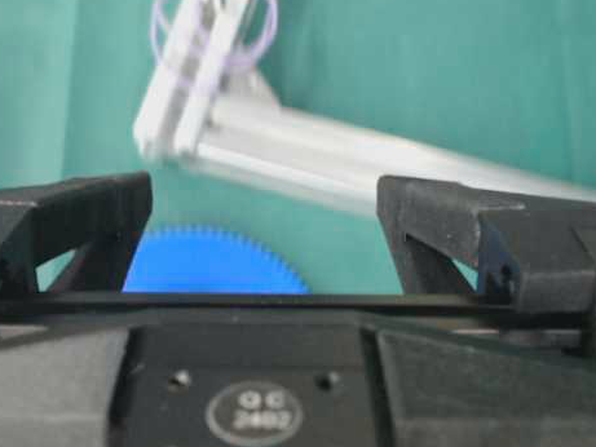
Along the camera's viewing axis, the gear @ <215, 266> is 346mm out.
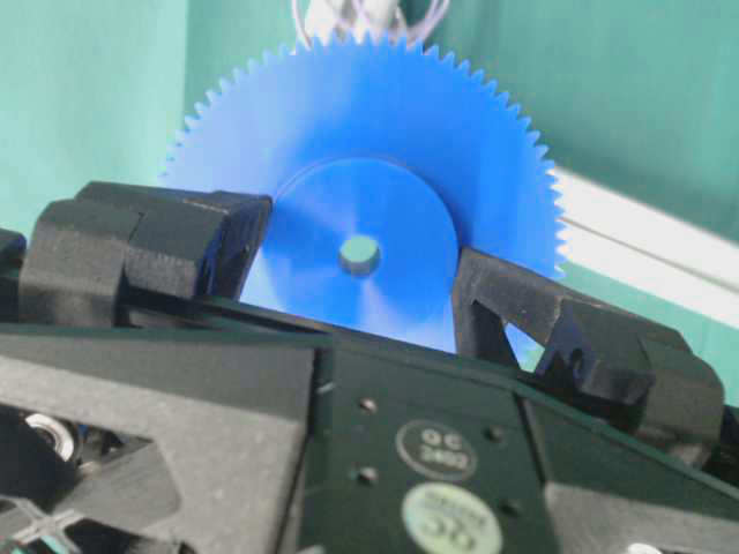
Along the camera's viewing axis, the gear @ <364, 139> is 176mm out.
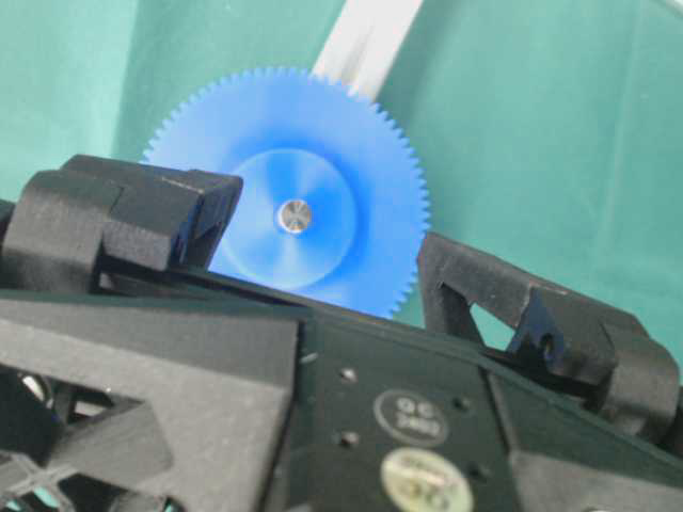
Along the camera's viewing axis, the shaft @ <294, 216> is 257mm out.
